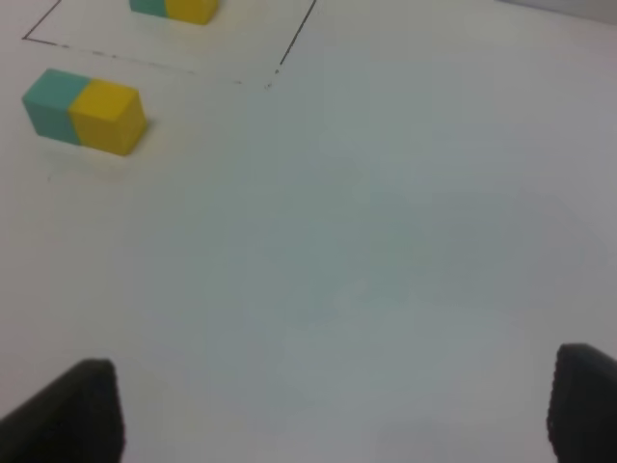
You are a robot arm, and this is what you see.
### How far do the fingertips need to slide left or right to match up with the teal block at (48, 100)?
left by 17 cm

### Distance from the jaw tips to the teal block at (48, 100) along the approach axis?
30 cm

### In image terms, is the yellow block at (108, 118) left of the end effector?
yes

